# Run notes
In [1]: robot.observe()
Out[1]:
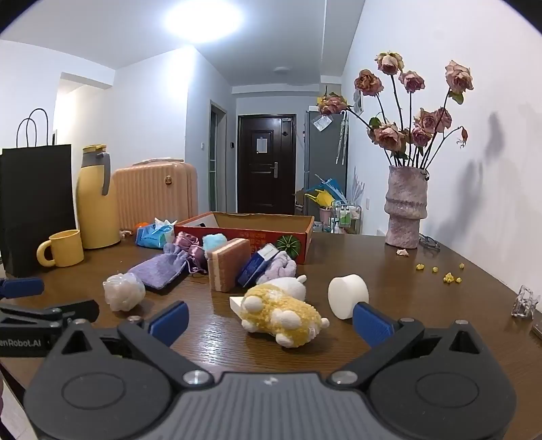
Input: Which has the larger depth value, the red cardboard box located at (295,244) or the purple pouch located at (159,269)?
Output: the red cardboard box
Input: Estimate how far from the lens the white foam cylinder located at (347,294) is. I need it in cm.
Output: approximately 32.2 cm
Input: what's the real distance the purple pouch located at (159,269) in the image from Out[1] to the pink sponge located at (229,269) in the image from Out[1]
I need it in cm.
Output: approximately 13.1 cm
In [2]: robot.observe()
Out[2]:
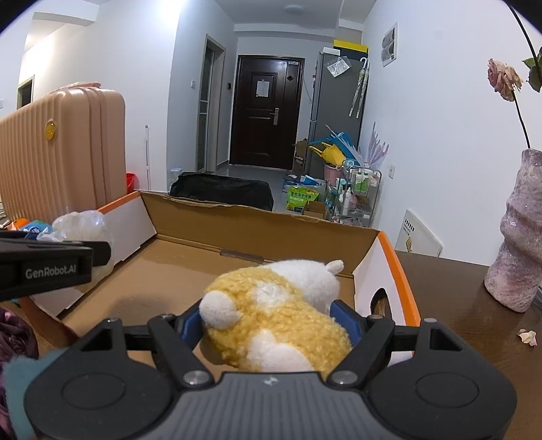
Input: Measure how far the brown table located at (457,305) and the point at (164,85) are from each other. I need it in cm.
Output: approximately 280.0 cm
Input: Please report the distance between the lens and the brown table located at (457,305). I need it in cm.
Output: approximately 27.1 cm
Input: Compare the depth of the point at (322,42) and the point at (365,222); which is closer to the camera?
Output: the point at (365,222)
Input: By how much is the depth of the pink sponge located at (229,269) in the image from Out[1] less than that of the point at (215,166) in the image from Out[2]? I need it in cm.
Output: 349.5 cm
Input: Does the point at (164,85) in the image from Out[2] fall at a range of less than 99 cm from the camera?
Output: no
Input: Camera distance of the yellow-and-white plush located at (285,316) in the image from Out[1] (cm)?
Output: approximately 26.8 cm
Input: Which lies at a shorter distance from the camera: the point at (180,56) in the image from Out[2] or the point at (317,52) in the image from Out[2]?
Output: the point at (180,56) in the image from Out[2]
